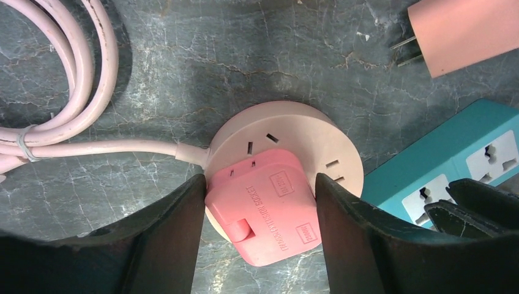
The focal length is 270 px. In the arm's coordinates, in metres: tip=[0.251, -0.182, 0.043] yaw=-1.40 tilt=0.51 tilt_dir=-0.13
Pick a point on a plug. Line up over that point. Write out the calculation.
Plug: pixel (260, 200)
Going straight down, the gripper lands at: (260, 180)
Error right in the picture ≈ -0.002 m
Error up in the picture ≈ -0.004 m
Picture right, in the arm's axes = (cos(yaw), sin(yaw)) = (cos(-1.40), sin(-1.40)) = (0.170, -0.985)
Picture up, in the arm's axes = (-sin(yaw), cos(yaw)) = (0.985, 0.170)
Move = error right × picture right + error up × picture up = -0.002 × (0.170, -0.985) + (-0.004) × (0.985, 0.170) = (-0.004, 0.001) m
Goal = tip + move = (0.251, -0.182) + (-0.004, 0.001) = (0.247, -0.181) m
Distance to move = √((-0.004)² + 0.001²) = 0.004 m
Lined up before the move (within 0.02 m)? 0.004 < 0.02, so yes
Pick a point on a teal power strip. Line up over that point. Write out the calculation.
Teal power strip: pixel (467, 149)
Going straight down, the gripper lands at: (260, 180)
Error right in the picture ≈ 0.136 m
Error up in the picture ≈ 0.007 m
Picture right, in the arm's axes = (cos(yaw), sin(yaw)) = (cos(-1.40), sin(-1.40)) = (0.170, -0.985)
Picture up, in the arm's axes = (-sin(yaw), cos(yaw)) = (0.985, 0.170)
Move = error right × picture right + error up × picture up = 0.136 × (0.170, -0.985) + 0.007 × (0.985, 0.170) = (0.030, -0.133) m
Goal = tip + move = (0.251, -0.182) + (0.030, -0.133) = (0.281, -0.315) m
Distance to move = √(0.030² + (-0.133)²) = 0.136 m
Lined up before the move (within 0.02 m)? 0.136 ≥ 0.02, so no
